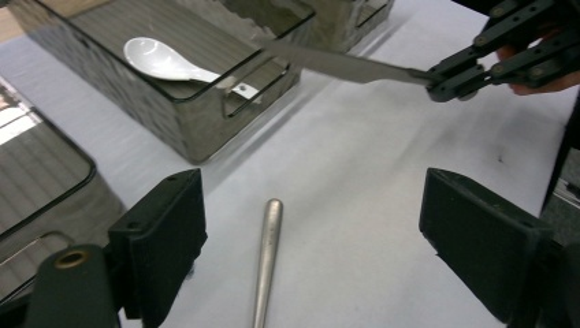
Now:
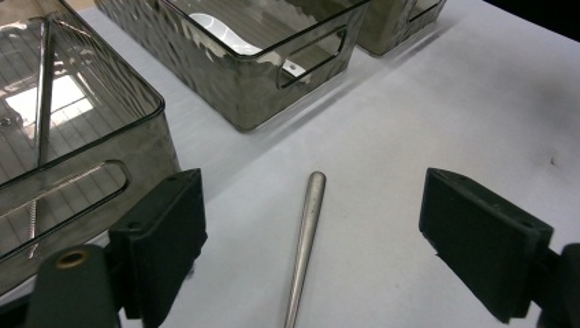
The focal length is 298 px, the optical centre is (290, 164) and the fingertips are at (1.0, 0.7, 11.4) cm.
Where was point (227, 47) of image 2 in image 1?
[162, 90]
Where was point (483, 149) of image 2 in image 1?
[437, 154]
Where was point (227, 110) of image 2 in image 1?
[176, 144]
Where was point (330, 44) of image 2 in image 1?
[280, 61]
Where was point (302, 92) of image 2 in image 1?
[255, 113]
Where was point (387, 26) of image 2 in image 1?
[336, 36]
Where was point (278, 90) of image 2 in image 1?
[225, 120]
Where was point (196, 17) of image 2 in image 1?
[135, 45]
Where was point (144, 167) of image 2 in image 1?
[85, 229]
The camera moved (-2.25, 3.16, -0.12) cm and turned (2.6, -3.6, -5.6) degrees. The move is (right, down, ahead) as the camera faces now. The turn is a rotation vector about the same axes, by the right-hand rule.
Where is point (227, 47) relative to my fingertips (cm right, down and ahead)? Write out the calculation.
Same point in image 1: (162, 90)
Lens distortion: small
Without the rotation = (162, 90) rotated by (-2.6, 3.6, 5.6) degrees = (192, 95)
Parallax in y = 95 - 47 = 48 px
Pixels from centre = 95 - 164 = -69 px
Depth = (focal length × move down - pixels from centre × move ahead) / parallax = (298 × 3.16 - (-69) × (-0.12)) / 48 = (941.68 - 8.28) / 48 = 933.4 / 48 = 19.4 cm
Right of the camera = (x - centre x) × depth / focal length = (227 - 290) × 19.4 / 298 = -4.1 cm
Down from the camera = (y - centre y) × depth / focal length = (47 - 164) × 19.4 / 298 = -7.6 cm
From the fingertips = (right, down, depth) - fingertips = (-4.1, -7.6, 19.4) - (1.0, 0.7, 11.4) = (-5.1, -8.3, 8.0) cm
Would closing now pinch that exact spot? no
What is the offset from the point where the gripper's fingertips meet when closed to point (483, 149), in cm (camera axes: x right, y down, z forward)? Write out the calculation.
Same point in image 1: (437, 154)
Lens distortion: small
Without the rotation = (437, 154) rotated by (-2.6, 3.6, 5.6) degrees = (461, 183)
Parallax in y = 183 - 149 = 34 px
Pixels from centre = 183 - 164 = 19 px
Depth = (focal length × move down - pixels from centre × move ahead) / parallax = (298 × 3.16 - 19 × (-0.12)) / 34 = (941.68 - (-2.28)) / 34 = 943.96 / 34 = 27.8 cm
Right of the camera ≈ 18.2 cm
Down from the camera ≈ -1.4 cm
From the fingertips = (right, down, depth) - fingertips = (18.2, -1.4, 27.8) - (1.0, 0.7, 11.4) = (17.2, -2.1, 16.4) cm
Would closing now pinch that exact spot? no
